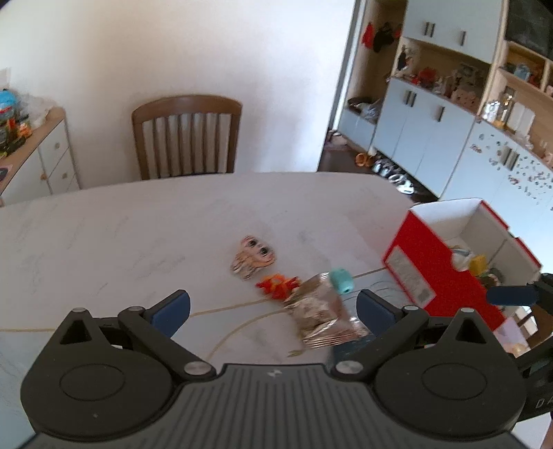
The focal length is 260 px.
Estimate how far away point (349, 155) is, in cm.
263.4
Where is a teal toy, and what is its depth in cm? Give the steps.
Position in the image: (340, 278)
Endpoints: (336, 269), (348, 293)
Size in the image = sqrt((348 - 336)^2 + (293 - 269)^2) = 27 px
Actual size: about 3.6 cm
Depth = focal length * actual size / size in the image = 260 * 3.6 / 27 = 34.7 cm
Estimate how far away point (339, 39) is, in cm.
94.9
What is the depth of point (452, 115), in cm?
152.7
